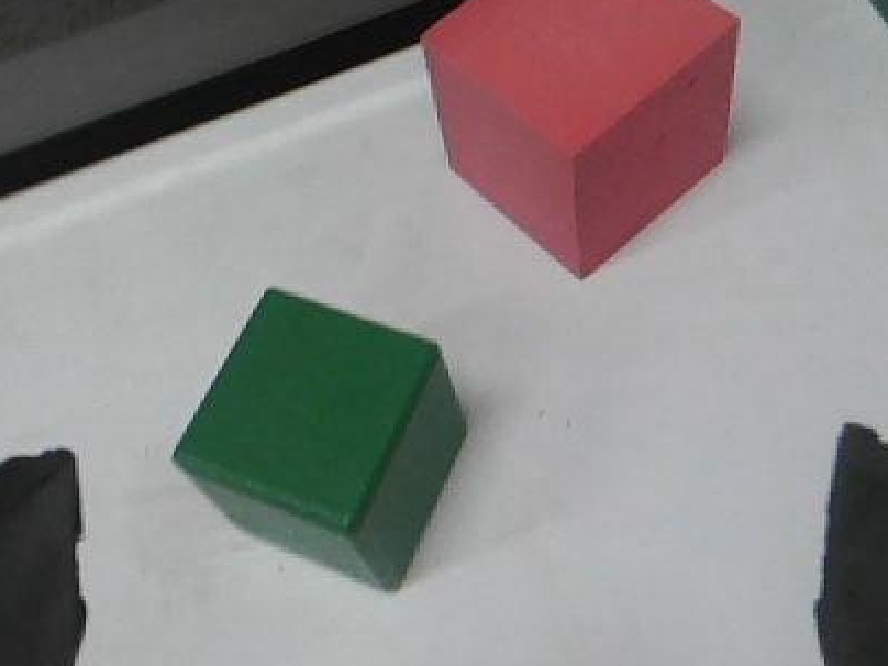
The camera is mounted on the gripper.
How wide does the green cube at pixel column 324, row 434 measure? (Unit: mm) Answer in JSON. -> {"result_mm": 65}
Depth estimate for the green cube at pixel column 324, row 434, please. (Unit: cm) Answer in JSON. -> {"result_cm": 24.6}
